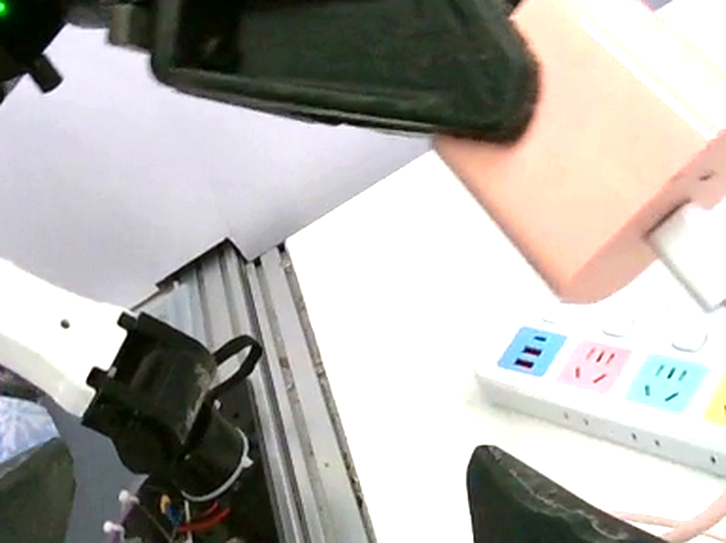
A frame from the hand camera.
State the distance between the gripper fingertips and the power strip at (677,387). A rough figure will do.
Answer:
13 inches
